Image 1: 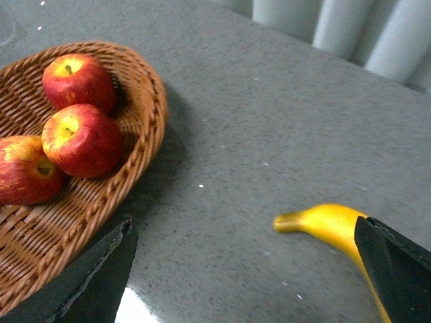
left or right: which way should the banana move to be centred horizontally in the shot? left
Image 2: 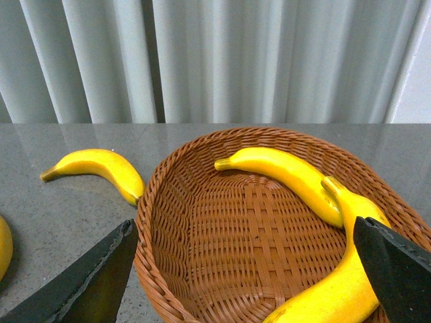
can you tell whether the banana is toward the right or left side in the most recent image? left
